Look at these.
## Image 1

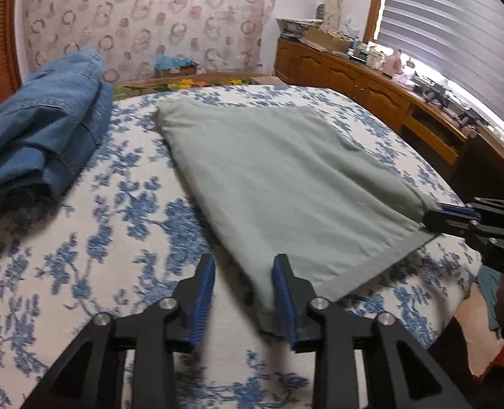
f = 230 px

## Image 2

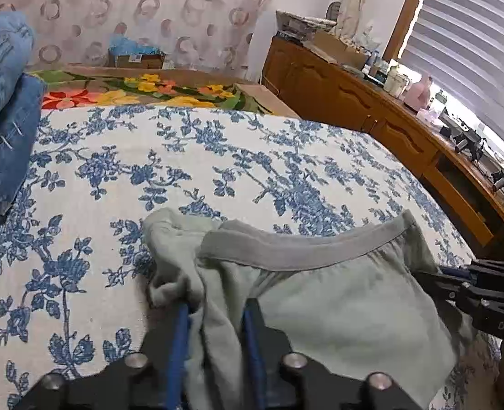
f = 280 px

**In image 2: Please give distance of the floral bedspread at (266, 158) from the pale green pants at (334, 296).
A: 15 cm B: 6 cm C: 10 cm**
A: 15 cm

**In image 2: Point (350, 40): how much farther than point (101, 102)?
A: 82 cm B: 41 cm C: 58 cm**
A: 82 cm

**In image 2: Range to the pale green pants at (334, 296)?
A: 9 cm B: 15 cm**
B: 15 cm

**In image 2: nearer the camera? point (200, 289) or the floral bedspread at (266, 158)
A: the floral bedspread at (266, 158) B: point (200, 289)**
B: point (200, 289)

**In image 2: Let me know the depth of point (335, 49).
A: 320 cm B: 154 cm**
B: 154 cm

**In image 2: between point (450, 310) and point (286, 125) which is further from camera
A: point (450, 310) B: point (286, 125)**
B: point (286, 125)

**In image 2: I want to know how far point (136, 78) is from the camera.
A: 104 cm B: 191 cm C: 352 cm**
A: 104 cm

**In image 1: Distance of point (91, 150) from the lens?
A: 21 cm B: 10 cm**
A: 21 cm

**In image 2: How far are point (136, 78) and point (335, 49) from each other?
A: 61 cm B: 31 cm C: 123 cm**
C: 123 cm

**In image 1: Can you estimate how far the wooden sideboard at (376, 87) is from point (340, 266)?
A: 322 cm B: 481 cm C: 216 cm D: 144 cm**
D: 144 cm

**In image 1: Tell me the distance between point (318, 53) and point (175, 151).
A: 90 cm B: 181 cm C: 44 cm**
B: 181 cm

